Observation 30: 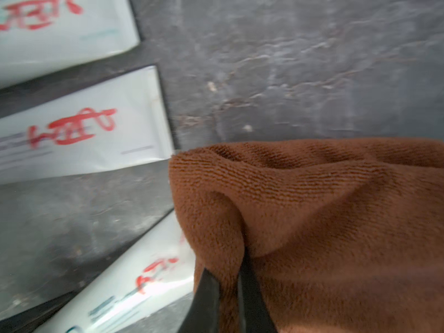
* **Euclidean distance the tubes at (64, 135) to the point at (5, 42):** 5.3 centimeters
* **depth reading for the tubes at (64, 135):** 10.7 centimeters
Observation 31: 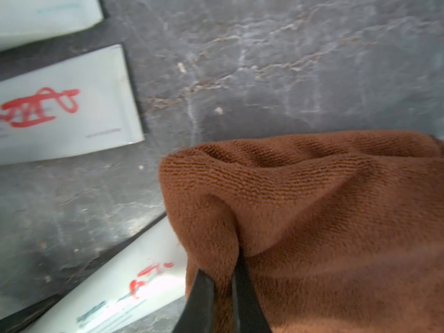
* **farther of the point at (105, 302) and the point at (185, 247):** the point at (105, 302)
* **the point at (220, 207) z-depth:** 7.9 centimeters
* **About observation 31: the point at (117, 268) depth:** 11.8 centimeters
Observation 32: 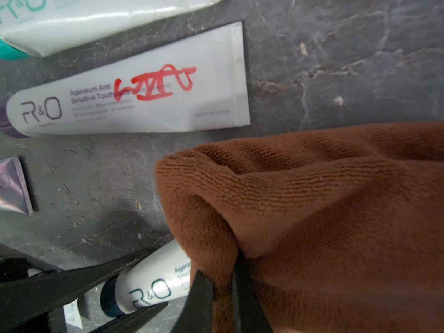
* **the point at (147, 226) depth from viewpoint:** 14.4 centimeters
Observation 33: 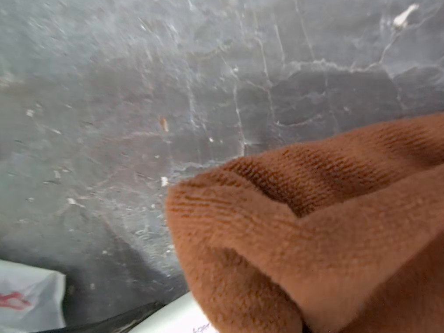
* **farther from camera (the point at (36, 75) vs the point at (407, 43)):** the point at (36, 75)
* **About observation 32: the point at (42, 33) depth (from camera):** 11.1 centimeters
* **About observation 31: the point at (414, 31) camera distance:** 9.5 centimeters
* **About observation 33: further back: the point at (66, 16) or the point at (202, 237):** the point at (66, 16)
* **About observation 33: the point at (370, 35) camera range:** 9.5 centimeters
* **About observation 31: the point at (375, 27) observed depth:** 9.5 centimeters
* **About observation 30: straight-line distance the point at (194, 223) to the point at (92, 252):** 10.4 centimeters
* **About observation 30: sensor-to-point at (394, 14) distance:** 8.8 centimeters
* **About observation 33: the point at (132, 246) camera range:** 16.3 centimeters
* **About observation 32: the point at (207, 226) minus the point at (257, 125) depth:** -2.7 centimeters
